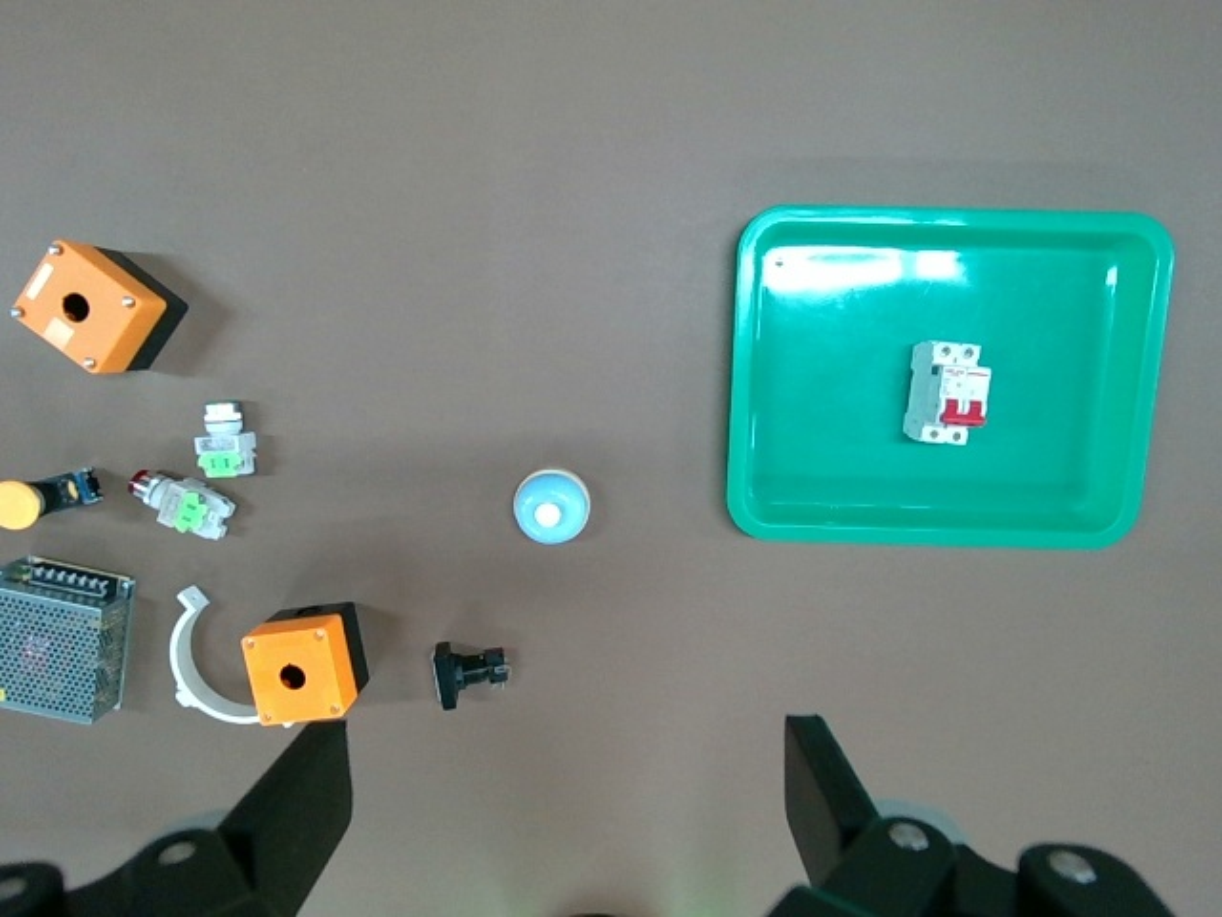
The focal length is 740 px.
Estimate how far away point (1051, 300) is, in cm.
59.5
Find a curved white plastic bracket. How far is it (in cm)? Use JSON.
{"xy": [193, 692], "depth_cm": 65.4}
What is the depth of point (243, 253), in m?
0.611
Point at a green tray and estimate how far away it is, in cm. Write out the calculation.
Pixel: (1058, 295)
Opposite edges: (733, 369), (1156, 382)
Size in pixels = √((1156 − 733)² + (382 − 369)²) = 423 px
Physical size ≈ 33.2 cm
Distance = focal length × physical size / size in pixels = 740 × 33.2 / 423 = 58.1 cm
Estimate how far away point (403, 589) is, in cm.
65.3
